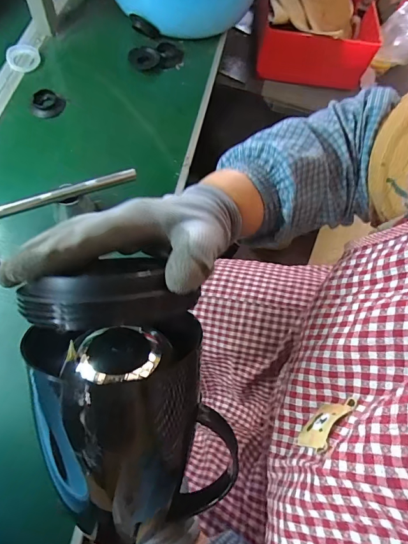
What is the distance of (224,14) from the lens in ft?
2.33

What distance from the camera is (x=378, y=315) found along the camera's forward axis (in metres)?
0.25

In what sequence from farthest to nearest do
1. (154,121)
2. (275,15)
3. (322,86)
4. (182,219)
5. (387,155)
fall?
(322,86) → (275,15) → (154,121) → (387,155) → (182,219)

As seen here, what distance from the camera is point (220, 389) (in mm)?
555

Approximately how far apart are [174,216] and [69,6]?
2.505ft

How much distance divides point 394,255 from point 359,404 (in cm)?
10.8

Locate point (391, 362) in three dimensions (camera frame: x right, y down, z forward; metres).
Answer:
(0.122, 0.059, 0.238)

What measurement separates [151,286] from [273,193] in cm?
15.3

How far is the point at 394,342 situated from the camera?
0.775 feet

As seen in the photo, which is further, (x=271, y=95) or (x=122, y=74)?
(x=271, y=95)

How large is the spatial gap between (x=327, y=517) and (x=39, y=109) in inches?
27.56

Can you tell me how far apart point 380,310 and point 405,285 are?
2.5 centimetres

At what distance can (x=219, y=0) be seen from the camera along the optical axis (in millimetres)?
669

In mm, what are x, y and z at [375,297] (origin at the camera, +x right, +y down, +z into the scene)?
(124, 19, 264)

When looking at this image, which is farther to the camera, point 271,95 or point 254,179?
point 271,95

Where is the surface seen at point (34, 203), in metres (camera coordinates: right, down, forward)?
(-0.237, -0.096, 0.506)

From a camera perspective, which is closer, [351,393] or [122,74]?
[351,393]

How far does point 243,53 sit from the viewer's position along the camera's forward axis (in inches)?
35.53

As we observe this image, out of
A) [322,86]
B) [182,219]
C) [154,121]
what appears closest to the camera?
[182,219]

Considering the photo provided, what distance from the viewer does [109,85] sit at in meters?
0.68

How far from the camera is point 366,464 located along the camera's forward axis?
0.19m

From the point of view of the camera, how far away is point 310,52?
0.80m

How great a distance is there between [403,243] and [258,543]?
13.00 inches
